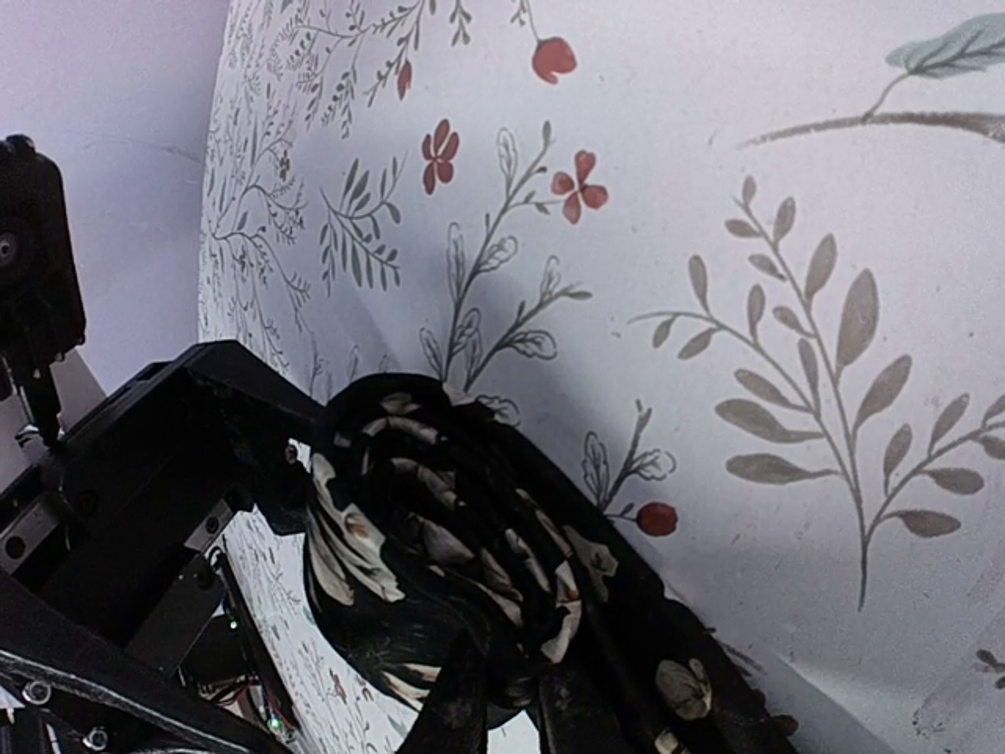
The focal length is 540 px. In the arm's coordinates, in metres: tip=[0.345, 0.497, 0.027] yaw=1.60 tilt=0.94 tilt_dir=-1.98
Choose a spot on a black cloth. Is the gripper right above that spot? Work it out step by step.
Black cloth: pixel (473, 585)
Spot straight below the gripper: (557, 625)
Gap right in the image ≈ 0.007 m (as if seen from straight overhead; perspective puts the point's pixel left of the landing spot)
Gap up in the image ≈ 0.021 m
Image right, in the arm's axes = (cos(yaw), sin(yaw)) = (cos(1.60), sin(1.60)) = (-0.029, 1.000)
Image up, in the arm's axes = (-sin(yaw), cos(yaw)) = (-1.000, -0.029)
Move = gap right × image right + gap up × image up = 0.007 × (-0.029, 1.000) + 0.021 × (-1.000, -0.029) = (-0.021, 0.006) m
New position = tip + move = (0.345, 0.497) + (-0.021, 0.006) = (0.324, 0.503) m
Distance to move = √((-0.021)² + 0.006²) = 0.022 m
Lined up (within 0.02 m)? 0.022 ≥ 0.02, so no
